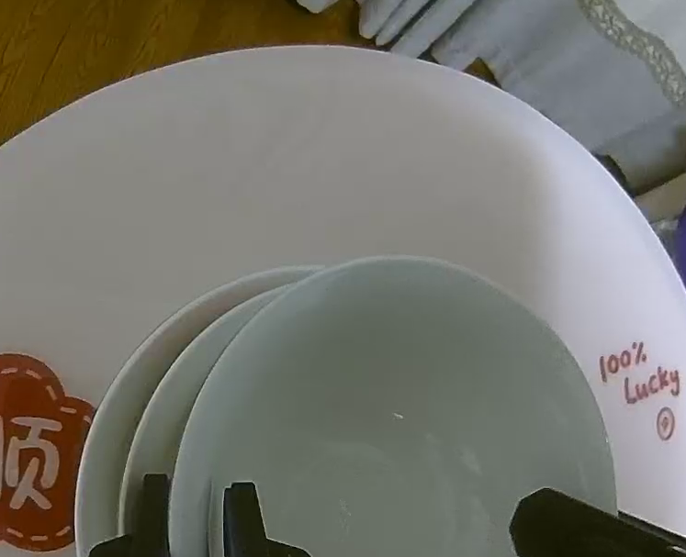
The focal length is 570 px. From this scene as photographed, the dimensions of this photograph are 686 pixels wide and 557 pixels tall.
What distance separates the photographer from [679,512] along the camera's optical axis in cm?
35.4

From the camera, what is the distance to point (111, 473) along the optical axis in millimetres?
141

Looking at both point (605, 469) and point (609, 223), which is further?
point (609, 223)

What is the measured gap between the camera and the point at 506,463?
0.577ft

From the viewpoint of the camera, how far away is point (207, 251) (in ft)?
0.80

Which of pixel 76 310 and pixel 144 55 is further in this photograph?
pixel 144 55

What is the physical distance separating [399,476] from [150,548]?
0.10m

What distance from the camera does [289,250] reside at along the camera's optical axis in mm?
263

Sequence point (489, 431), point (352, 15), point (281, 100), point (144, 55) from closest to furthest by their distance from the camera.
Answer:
point (489, 431)
point (281, 100)
point (144, 55)
point (352, 15)

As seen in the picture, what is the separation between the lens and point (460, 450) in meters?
0.18

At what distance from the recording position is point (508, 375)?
7.12 inches

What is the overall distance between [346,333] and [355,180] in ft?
0.47

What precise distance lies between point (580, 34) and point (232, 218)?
1.06m

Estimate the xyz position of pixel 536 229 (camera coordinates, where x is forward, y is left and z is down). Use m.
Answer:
(0.342, -0.120, -0.032)

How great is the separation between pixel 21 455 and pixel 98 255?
8.6 centimetres

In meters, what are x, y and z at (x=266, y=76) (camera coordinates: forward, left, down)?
(0.283, 0.034, -0.104)

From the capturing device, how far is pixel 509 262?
1.063 feet

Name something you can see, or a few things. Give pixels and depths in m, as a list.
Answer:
- round white desk (286, 172): 0.275 m
- pale blue-green bowl (387, 456): 0.173 m
- red flower sticker (1, 461): 0.174 m
